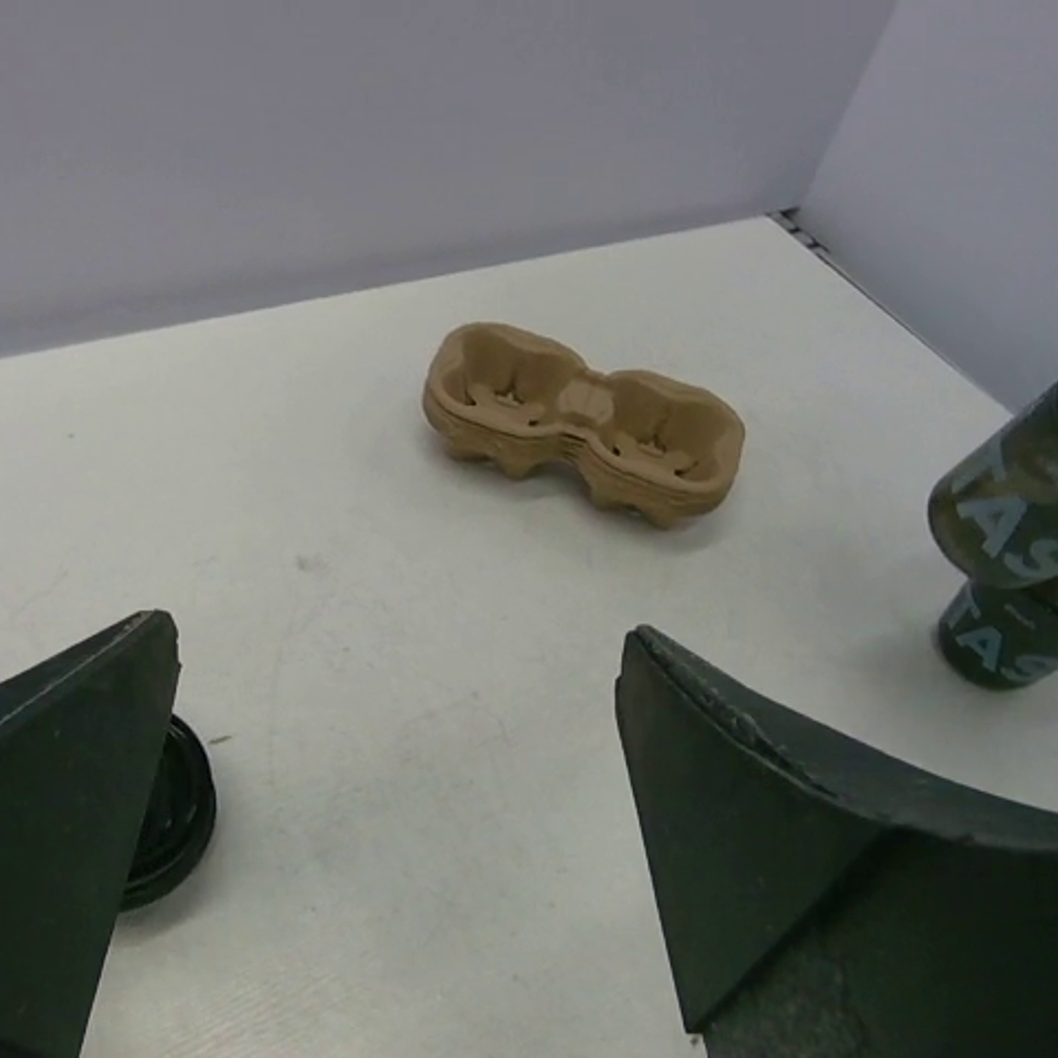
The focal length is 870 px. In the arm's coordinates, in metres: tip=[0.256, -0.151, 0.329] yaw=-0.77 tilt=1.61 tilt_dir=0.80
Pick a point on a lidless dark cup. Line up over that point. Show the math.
Lidless dark cup: at (1032, 508)
Going straight down, the gripper lands at: (326, 1037)
Gap right in the image: about 0.285 m
Gap up in the image: about 0.175 m
Image right, in the arm's axes = (cos(yaw), sin(yaw)) = (cos(-0.77), sin(-0.77)) = (0.718, -0.696)
Image up, in the arm's axes = (-sin(yaw), cos(yaw)) = (0.696, 0.718)
Move = gap right * image right + gap up * image up = 0.285 * (0.718, -0.696) + 0.175 * (0.696, 0.718) = (0.326, -0.073) m
Target = tip + move = (0.256, -0.151) + (0.326, -0.073) = (0.582, -0.224) m
Length of the move = sqrt(0.326^2 + (-0.073)^2) = 0.334 m
Lined up already (within 0.02 m)? 0.334 >= 0.02, so no
